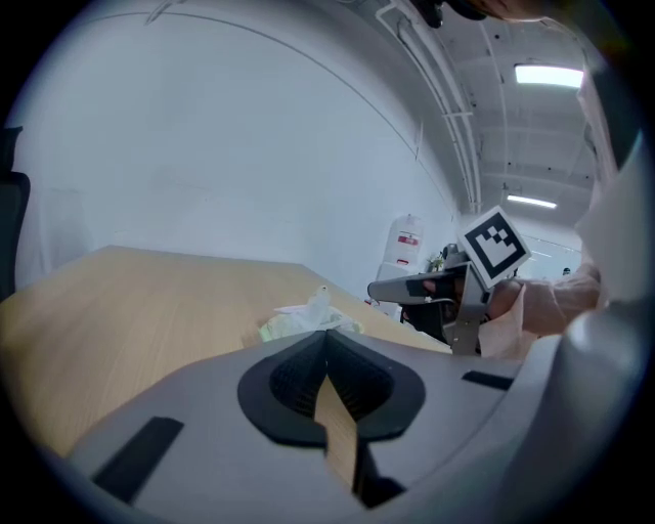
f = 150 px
Question: quick q: the spot at pixel (267,238) farther from cam than the pack at (307,320)?
Answer: yes

Question: the depth at the spot at pixel (243,197)? (Unit: cm)
Answer: 64.1cm

Question: depth of the spot at pixel (295,299)
(Unit: cm)
Answer: 43.8cm

